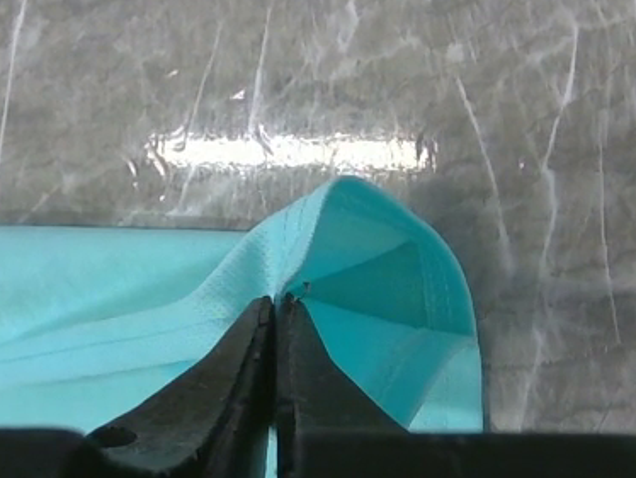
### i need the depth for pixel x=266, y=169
0.219m

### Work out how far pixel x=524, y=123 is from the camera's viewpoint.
0.182m

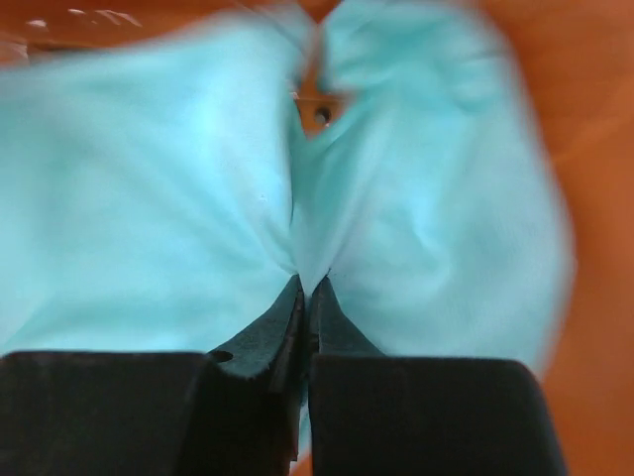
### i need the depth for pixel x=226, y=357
0.073m

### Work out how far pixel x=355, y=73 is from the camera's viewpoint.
0.177m

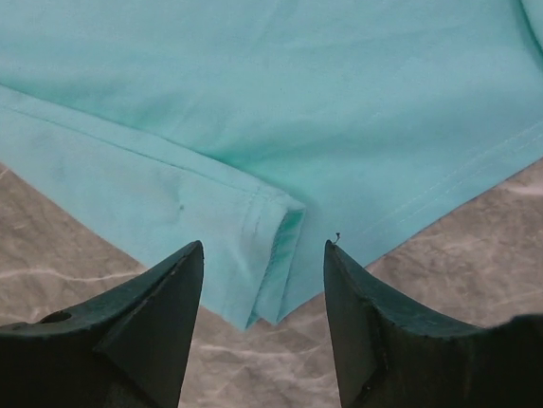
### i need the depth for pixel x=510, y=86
0.170m

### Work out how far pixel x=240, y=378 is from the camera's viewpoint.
0.221m

